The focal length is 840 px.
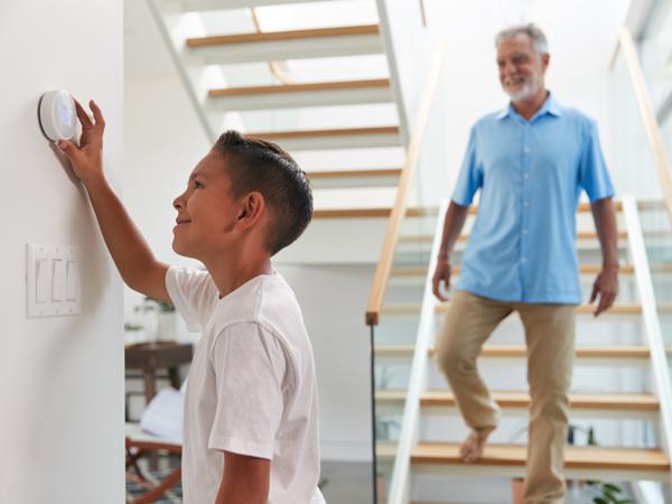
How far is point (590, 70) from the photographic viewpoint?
5.89 meters

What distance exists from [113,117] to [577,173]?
192 cm

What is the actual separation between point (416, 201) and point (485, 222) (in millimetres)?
834

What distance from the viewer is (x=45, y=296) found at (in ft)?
4.25

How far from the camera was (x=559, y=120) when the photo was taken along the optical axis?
2971 mm

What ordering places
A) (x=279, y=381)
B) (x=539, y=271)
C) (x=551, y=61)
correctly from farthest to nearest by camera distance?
(x=551, y=61) → (x=539, y=271) → (x=279, y=381)

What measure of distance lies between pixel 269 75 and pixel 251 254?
360 centimetres

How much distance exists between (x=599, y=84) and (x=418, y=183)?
2.54 meters

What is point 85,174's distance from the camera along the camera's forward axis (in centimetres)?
141

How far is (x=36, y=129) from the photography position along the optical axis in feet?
4.24

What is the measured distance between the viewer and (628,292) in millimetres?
5148

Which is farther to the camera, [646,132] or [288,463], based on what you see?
[646,132]

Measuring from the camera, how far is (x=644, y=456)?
3.38 m

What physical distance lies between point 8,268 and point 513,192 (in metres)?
2.09

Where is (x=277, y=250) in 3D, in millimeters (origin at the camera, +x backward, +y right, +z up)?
(-1373, -97, 3)

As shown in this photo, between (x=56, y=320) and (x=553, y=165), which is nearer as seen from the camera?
(x=56, y=320)

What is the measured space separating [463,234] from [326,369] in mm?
1892

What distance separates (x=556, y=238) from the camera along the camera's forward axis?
2928 millimetres

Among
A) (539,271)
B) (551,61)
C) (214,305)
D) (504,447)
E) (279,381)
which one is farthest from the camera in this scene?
(551,61)

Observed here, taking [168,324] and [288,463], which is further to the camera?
[168,324]

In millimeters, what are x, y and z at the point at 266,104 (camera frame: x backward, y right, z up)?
(-4414, -369, 777)

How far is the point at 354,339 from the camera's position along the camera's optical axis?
623cm

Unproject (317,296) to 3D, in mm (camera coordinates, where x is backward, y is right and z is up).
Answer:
(-6281, -139, -332)
